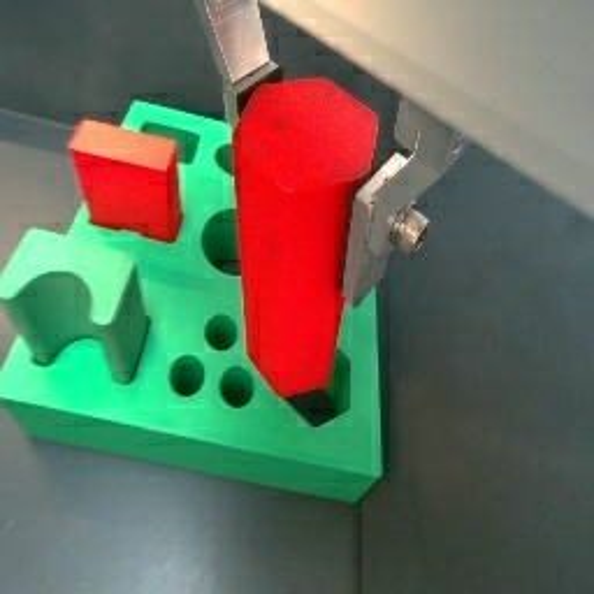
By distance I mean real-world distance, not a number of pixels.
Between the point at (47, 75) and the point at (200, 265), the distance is 251 mm.
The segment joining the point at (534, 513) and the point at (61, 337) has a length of 274 mm.
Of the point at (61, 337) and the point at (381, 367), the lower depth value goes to the point at (61, 337).
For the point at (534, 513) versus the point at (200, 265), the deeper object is the point at (200, 265).
